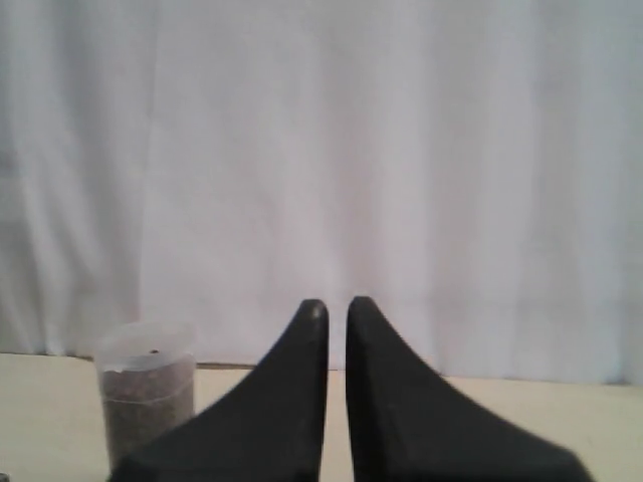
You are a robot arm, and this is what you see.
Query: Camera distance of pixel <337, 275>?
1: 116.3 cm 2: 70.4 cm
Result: 2
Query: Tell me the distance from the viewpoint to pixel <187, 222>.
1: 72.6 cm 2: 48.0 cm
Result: 1
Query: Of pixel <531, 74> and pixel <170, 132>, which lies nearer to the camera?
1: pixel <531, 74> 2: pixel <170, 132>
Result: 1
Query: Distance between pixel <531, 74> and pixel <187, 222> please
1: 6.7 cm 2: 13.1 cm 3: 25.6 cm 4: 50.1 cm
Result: 4
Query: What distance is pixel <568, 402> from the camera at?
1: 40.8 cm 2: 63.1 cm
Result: 2
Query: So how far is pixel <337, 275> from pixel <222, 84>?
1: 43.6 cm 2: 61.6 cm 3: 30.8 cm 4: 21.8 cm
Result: 3
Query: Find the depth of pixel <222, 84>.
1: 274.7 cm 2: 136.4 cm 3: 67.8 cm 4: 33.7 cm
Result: 3
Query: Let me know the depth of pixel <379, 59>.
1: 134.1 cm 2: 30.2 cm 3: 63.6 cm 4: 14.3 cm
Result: 3
